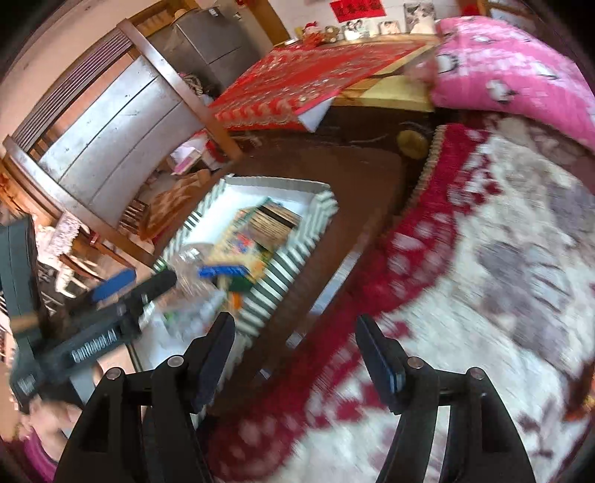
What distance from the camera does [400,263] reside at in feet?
0.690

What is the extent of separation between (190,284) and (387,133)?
0.526 metres

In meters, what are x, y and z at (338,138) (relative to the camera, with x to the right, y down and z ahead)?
(0.130, -0.346, 0.596)

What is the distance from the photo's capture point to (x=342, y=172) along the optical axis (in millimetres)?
299

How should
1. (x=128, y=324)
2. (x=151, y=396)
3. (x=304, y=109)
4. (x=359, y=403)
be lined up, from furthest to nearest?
(x=304, y=109)
(x=359, y=403)
(x=128, y=324)
(x=151, y=396)

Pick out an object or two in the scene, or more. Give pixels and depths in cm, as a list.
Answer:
- box [298,260]: 23.8 cm
- stool [353,178]: 28.4 cm

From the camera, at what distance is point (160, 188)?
2037mm

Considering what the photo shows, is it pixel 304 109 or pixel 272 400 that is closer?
pixel 272 400

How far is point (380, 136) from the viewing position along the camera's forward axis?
1.594 feet

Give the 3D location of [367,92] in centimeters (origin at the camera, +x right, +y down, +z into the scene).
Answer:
(16.3, -36.4, 39.1)

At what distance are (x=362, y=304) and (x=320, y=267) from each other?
0.058 metres

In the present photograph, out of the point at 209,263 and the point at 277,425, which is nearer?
the point at 277,425

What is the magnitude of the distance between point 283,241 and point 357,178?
140 mm

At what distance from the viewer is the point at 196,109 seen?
1.241 feet

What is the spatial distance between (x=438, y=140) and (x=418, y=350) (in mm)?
281

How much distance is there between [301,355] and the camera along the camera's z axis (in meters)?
0.218

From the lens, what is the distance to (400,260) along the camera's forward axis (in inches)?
8.34

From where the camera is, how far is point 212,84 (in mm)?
1862
